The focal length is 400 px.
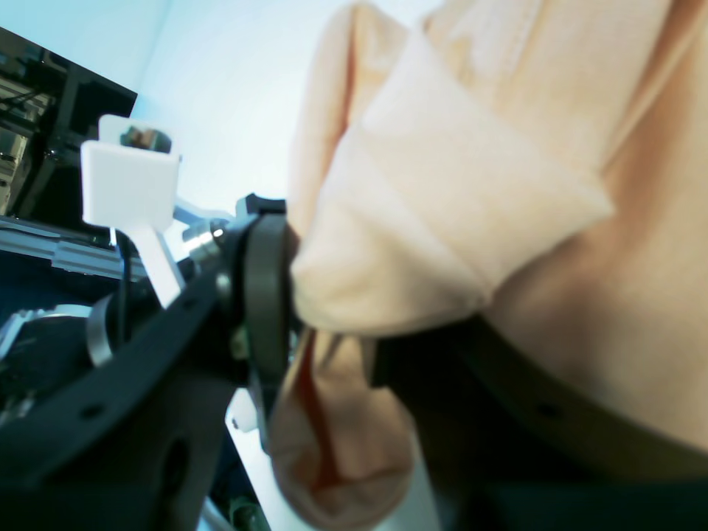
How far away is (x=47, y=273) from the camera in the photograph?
2.548ft

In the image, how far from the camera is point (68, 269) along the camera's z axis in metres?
0.795

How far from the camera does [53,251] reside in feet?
2.558

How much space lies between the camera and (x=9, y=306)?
0.709 metres
